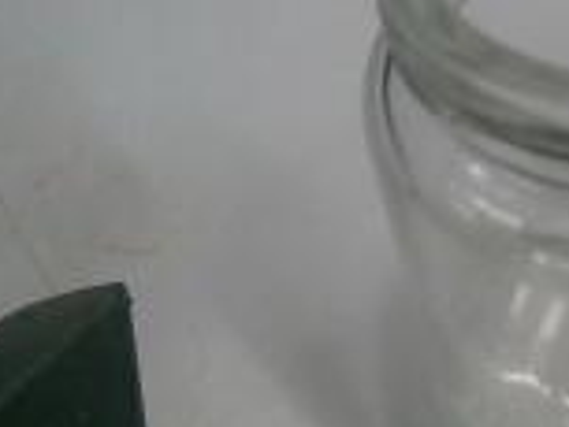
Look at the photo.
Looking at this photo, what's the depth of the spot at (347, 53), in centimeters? About 23.7 centimeters from the camera.
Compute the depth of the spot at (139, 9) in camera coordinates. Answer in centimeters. It's roughly 27.3 centimeters from the lens.
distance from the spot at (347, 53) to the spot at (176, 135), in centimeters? ~5.3 centimeters
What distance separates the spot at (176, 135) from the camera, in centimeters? I'd estimate 23.2 centimeters.
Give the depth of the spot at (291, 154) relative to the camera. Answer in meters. That's 0.216 meters.
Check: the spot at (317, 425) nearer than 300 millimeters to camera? Yes
